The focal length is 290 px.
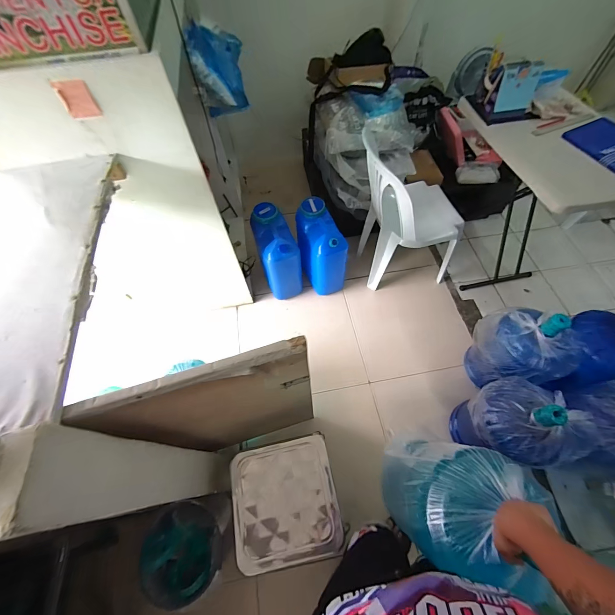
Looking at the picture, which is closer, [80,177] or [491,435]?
[80,177]

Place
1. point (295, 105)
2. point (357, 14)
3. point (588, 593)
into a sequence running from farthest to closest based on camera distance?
point (295, 105), point (357, 14), point (588, 593)

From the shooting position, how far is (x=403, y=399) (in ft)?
4.617

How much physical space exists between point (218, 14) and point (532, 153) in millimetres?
1452

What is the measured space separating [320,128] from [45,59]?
1.061m

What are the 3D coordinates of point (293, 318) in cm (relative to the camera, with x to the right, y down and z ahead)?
(-7.1, 5.7, 150.5)

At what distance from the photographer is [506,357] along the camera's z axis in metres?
1.045

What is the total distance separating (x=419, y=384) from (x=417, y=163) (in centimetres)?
110.1

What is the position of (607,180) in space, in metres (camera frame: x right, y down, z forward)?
(0.967, -0.411, 0.941)

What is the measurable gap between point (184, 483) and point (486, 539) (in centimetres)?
67.0

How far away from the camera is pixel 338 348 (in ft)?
4.890

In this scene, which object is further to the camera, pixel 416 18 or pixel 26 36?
pixel 416 18

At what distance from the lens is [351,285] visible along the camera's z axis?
1.571 meters

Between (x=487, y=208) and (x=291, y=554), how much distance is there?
1874mm

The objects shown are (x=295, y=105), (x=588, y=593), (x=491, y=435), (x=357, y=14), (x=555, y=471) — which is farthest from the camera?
(x=295, y=105)

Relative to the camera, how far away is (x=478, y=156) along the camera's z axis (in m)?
1.604

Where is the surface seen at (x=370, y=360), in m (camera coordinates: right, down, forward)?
(0.315, 0.264, 1.450)

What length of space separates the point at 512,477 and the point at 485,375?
2.444ft

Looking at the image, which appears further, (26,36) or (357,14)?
(357,14)

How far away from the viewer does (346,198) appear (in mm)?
1367

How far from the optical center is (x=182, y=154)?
2.699ft

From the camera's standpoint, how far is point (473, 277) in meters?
1.530

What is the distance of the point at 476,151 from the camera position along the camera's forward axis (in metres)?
1.602
